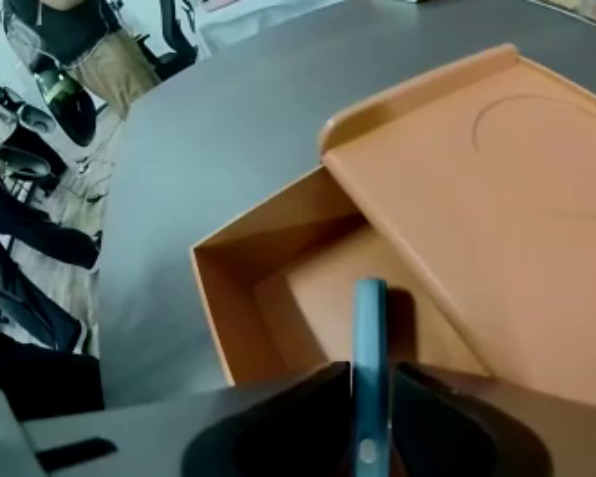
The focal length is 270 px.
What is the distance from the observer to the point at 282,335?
148mm

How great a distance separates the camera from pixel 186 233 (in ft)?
0.771

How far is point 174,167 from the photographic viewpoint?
306 mm

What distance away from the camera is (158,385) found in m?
0.171

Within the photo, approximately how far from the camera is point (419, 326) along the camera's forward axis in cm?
12.0

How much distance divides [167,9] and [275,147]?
2520mm

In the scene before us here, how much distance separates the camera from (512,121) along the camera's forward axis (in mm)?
89

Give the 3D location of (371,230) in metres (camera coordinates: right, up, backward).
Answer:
(0.043, 0.005, -0.157)

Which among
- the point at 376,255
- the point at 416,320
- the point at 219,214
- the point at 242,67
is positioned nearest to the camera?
the point at 416,320

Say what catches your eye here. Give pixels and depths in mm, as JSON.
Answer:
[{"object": "half-slid lid", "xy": [587, 228], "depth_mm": 58}, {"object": "orange box", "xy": [212, 300], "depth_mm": 119}]

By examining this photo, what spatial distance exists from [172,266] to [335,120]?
17.6 cm

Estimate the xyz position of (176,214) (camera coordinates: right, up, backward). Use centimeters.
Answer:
(-11.5, 2.2, -25.6)

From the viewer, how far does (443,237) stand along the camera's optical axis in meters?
0.080

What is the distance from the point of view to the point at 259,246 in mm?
150

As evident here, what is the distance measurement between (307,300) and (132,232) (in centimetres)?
21.6

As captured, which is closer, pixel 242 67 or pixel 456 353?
pixel 456 353

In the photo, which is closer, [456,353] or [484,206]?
[484,206]

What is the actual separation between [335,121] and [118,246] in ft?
0.858
